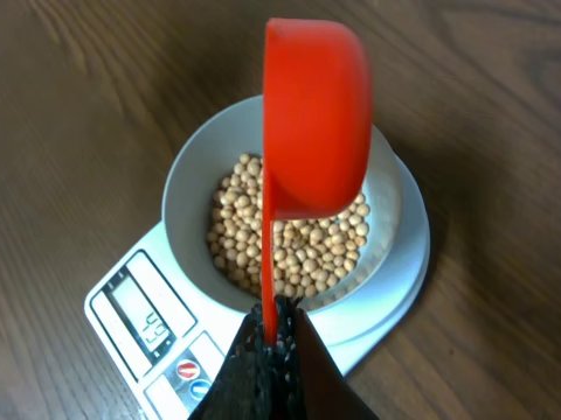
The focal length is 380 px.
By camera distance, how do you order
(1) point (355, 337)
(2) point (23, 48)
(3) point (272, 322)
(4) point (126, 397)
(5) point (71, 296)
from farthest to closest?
(2) point (23, 48) > (5) point (71, 296) > (4) point (126, 397) > (1) point (355, 337) > (3) point (272, 322)

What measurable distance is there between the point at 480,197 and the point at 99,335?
0.271m

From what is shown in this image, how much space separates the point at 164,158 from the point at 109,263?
3.70 inches

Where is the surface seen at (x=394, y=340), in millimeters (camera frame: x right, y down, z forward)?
(69, 79, 234)

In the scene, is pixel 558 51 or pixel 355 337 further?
pixel 558 51

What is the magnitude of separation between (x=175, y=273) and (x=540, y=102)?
28.0cm

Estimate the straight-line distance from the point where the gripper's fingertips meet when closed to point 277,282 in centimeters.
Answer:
11.2

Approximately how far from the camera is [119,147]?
12.65 inches

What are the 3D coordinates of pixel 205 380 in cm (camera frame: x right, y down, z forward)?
(-4.5, 10.2, 22.4)

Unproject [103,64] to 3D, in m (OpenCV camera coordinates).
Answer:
(-0.173, -0.142, 0.361)

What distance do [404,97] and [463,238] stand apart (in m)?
0.116

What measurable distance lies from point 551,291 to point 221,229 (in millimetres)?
198

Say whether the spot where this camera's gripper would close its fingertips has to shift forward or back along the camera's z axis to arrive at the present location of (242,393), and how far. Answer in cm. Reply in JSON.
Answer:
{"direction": "back", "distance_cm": 3.1}

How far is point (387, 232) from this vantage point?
0.179m

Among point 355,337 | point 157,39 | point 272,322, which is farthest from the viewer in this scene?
point 157,39

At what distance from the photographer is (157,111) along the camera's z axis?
32.9 centimetres

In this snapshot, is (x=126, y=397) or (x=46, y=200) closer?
(x=126, y=397)

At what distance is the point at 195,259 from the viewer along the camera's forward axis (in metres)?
0.197

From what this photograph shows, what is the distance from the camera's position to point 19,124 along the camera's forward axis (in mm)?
352

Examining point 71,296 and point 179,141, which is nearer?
point 71,296

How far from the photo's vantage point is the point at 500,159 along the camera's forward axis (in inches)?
10.36

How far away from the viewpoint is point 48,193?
12.48 inches

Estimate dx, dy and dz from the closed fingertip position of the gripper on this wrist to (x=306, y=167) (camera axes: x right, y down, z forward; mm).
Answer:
(11, -46, 10)

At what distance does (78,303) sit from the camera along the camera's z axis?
0.277m

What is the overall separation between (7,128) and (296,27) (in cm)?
36.2

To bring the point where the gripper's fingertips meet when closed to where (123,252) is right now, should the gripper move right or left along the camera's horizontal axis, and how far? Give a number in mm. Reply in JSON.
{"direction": "left", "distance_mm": 116}

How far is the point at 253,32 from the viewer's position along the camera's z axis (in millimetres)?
343
